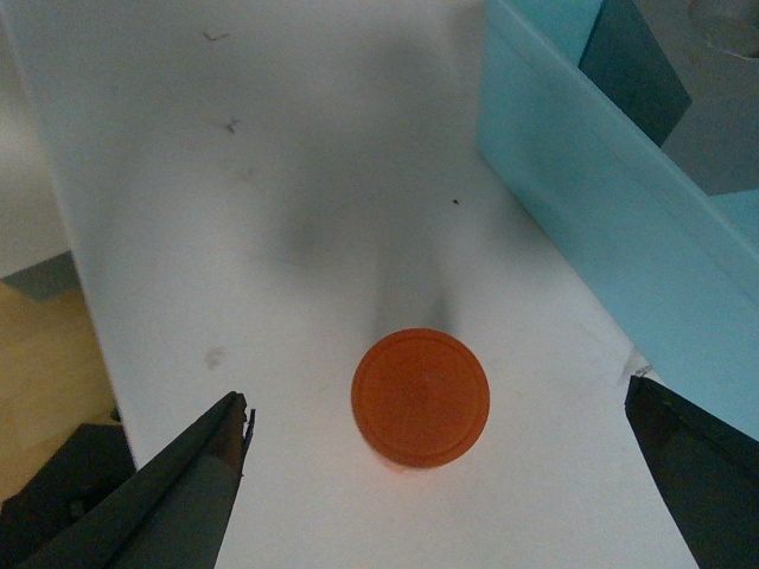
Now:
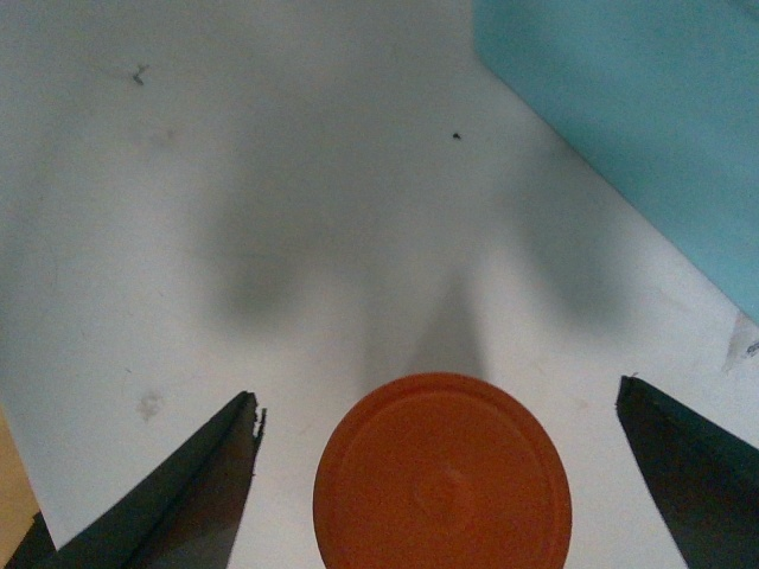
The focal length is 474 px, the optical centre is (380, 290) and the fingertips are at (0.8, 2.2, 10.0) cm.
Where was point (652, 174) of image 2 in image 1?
[584, 249]
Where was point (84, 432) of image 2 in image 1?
[163, 371]
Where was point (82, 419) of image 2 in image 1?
[162, 362]
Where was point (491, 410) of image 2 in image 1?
[454, 353]
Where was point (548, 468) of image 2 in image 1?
[479, 384]
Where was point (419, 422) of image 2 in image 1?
[415, 353]
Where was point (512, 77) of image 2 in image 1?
[500, 168]
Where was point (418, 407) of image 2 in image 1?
[415, 345]
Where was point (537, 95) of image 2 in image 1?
[515, 183]
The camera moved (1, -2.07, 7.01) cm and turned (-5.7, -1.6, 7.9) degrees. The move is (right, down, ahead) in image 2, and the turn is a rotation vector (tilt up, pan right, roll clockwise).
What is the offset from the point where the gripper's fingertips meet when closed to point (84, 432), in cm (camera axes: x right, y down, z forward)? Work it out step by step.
In image 1: (163, 371)
Lens distortion: small
Corrected for the turn = (163, 371) rotated by (5.7, 1.6, -7.9) degrees = (191, 350)
Shift in x = 191 - 84 = 107 px
Pixels from centre = 191 - 380 = -189 px
Depth = (focal length * move right - pixels from centre * move ahead) / shift = (474 * 1 - (-189) * 7.01) / 107 = (474 - (-1324.89)) / 107 = 1798.89 / 107 = 16.8 cm
Right of the camera = (x - centre x) * depth / focal length = (84 - 380) * 16.8 / 474 = -10.5 cm
Down from the camera = (y - centre y) * depth / focal length = (432 - 290) * 16.8 / 474 = 5.0 cm
Offset = (right, down, depth) - fingertips = (-10.5, 5.0, 16.8) - (0.8, 2.2, 10.0) = (-11.3, 2.8, 6.8) cm
Between the fingers? no
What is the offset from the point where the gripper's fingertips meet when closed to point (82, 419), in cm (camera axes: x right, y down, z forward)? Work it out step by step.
In image 1: (162, 362)
Lens distortion: small
Corrected for the turn = (162, 362) rotated by (5.7, 1.6, -7.9) degrees = (189, 341)
Shift in x = 189 - 82 = 107 px
Pixels from centre = 189 - 380 = -191 px
Depth = (focal length * move right - pixels from centre * move ahead) / shift = (474 * 1 - (-191) * 7.01) / 107 = (474 - (-1338.91)) / 107 = 1812.91 / 107 = 16.9 cm
Right of the camera ~ -10.8 cm
Down from the camera ~ 4.7 cm
Offset = (right, down, depth) - fingertips = (-10.8, 4.7, 16.9) - (0.8, 2.2, 10.0) = (-11.6, 2.5, 6.9) cm
Between the fingers? no
